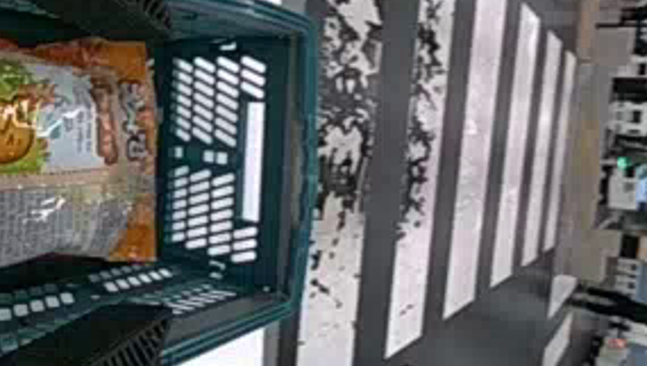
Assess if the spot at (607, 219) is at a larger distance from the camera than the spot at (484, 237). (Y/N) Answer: Y
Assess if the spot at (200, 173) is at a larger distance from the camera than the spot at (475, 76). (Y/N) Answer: N
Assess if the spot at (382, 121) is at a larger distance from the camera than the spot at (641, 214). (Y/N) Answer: N
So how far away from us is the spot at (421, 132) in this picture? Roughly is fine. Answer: 252 centimeters
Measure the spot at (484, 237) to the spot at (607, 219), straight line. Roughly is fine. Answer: 627 centimeters
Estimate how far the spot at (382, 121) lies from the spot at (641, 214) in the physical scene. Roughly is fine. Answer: 1300 centimeters
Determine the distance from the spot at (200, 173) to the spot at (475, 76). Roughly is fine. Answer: 292 centimeters
